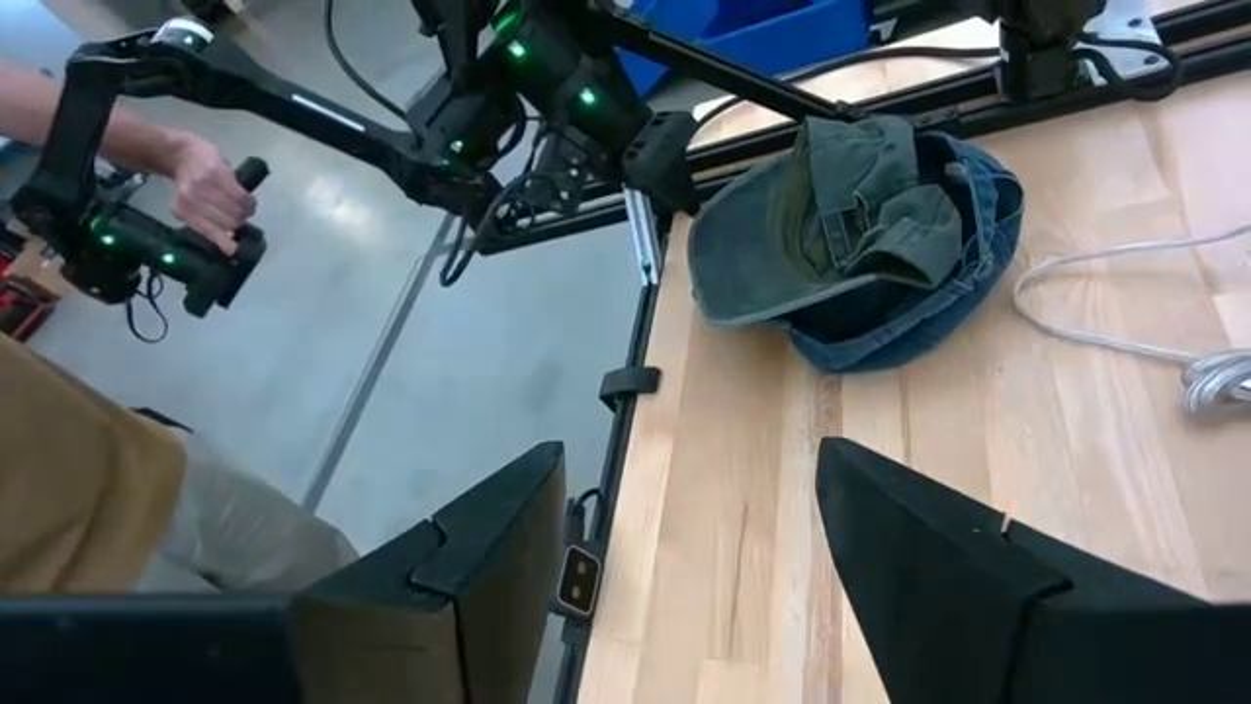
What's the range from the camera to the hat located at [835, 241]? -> Somewhere near 513 millimeters.
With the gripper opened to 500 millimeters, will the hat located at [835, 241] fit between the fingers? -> yes
